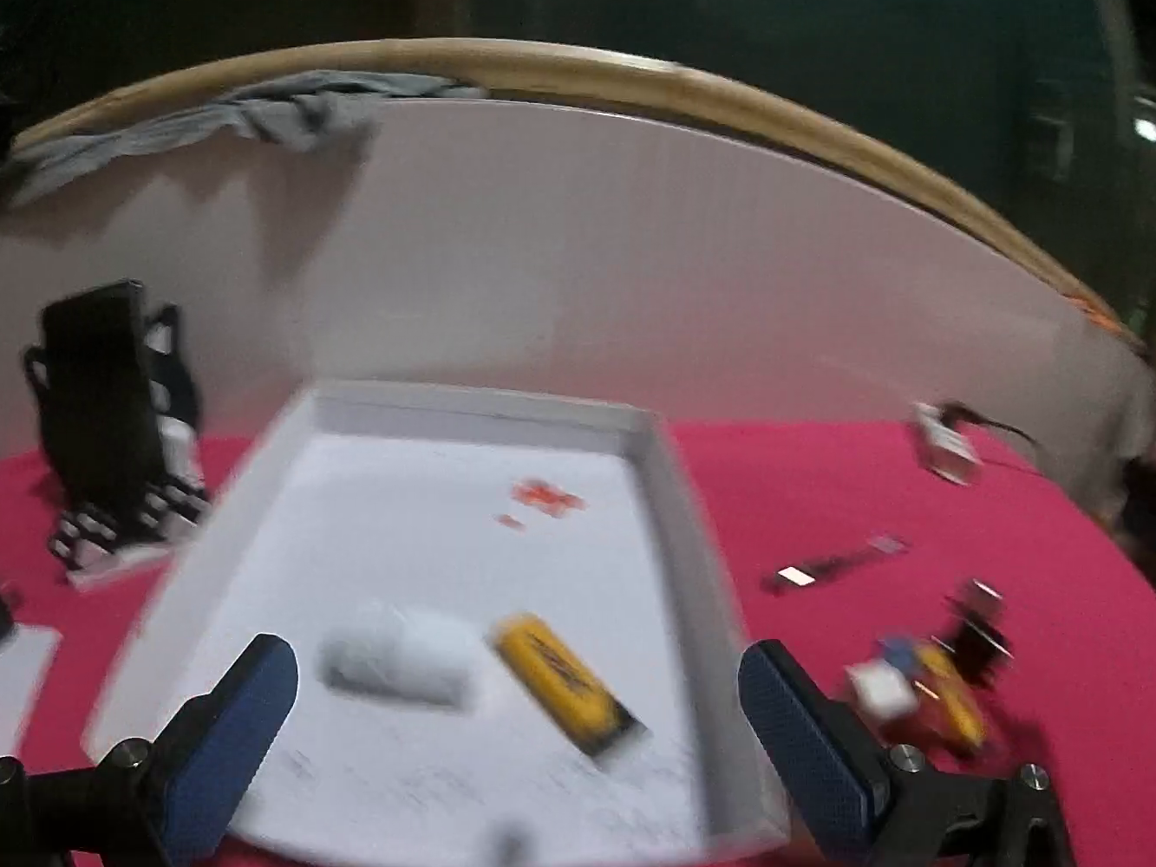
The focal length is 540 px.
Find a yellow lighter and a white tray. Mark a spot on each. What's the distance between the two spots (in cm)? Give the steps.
Yellow lighter: pixel (540, 661), depth ≈ 22.3 cm
White tray: pixel (376, 489), depth ≈ 33.8 cm
Difference across the image ≈ 12.6 cm
Depth difference = 33.8 - 22.3 = 11.5 cm
Total distance = √(difference across the image² + depth difference²) = √(12.6² + 11.5²) = 17.1 cm
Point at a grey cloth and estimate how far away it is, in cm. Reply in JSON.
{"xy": [304, 109], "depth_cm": 25.2}
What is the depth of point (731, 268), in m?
0.38
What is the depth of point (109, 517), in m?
0.23
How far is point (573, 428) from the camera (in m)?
0.39
